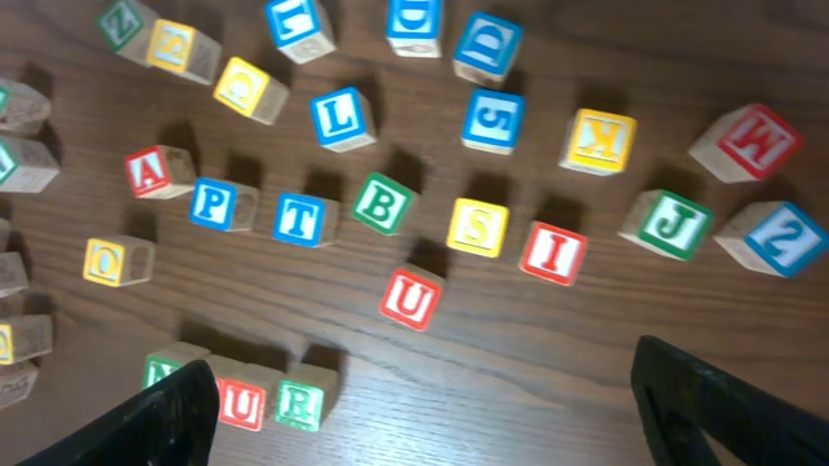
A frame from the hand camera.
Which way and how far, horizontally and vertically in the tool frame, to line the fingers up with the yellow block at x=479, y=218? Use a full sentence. It's 3.9 centimeters right and 2.4 centimeters down in the gripper's frame.
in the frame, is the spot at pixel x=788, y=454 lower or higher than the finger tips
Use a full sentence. In the frame, the spot at pixel x=788, y=454 appears lower than the finger tips.
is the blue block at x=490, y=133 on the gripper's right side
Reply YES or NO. YES.
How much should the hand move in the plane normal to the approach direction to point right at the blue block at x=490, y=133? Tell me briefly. You'd move 4.5 centimeters right and 2.2 centimeters up.
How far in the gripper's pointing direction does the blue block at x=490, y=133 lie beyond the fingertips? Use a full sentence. Depth-wise, along the approach, the blue block at x=490, y=133 lies in front of the fingers by 17.1 centimeters.
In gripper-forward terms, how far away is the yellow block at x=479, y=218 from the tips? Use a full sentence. The forward offset of the yellow block at x=479, y=218 from the gripper's fingertips along the gripper's axis is 15.4 centimeters.
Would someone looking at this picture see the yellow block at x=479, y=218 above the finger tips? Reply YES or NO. YES.
